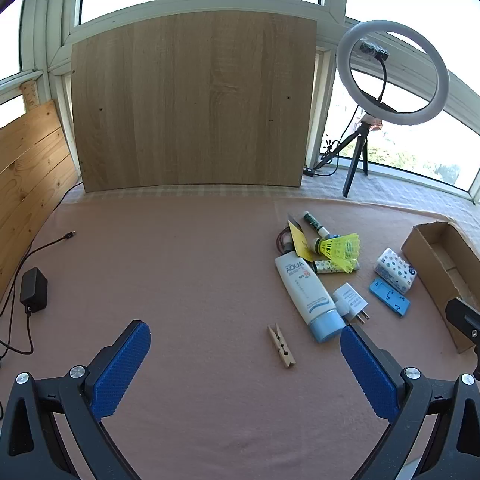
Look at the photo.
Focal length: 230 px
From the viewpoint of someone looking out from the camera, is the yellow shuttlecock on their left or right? right
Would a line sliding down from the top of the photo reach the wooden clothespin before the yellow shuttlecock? no
